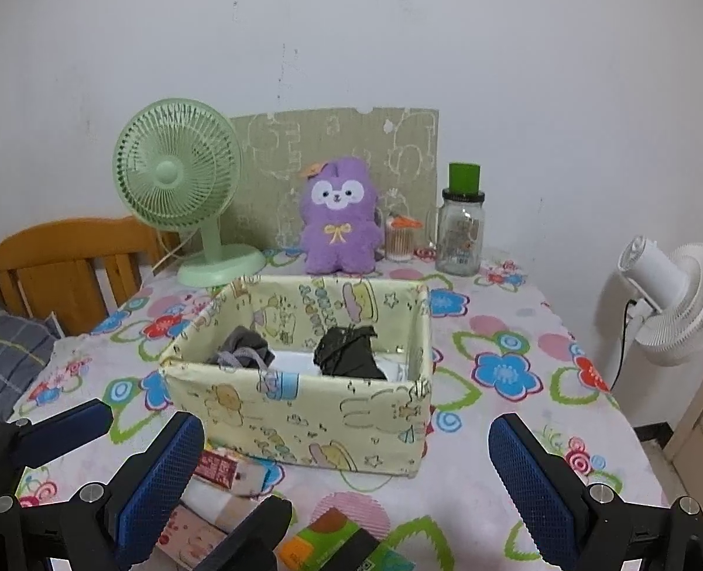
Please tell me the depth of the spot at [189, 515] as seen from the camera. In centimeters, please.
20.3 cm.
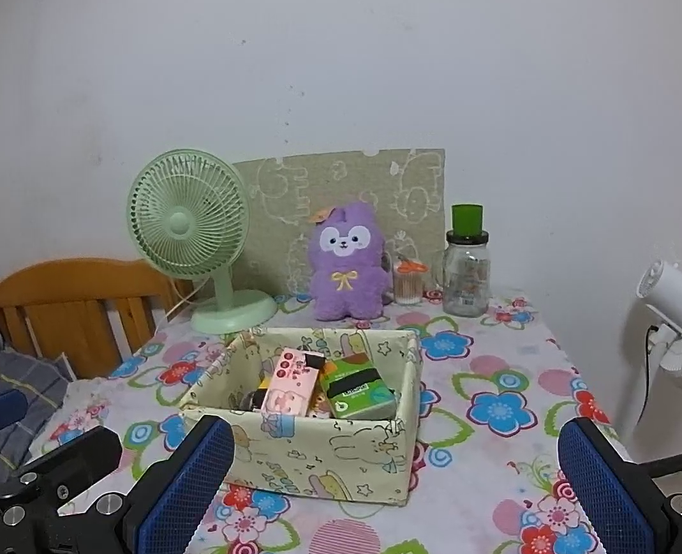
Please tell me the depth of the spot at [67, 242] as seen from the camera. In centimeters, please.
87.6 cm.
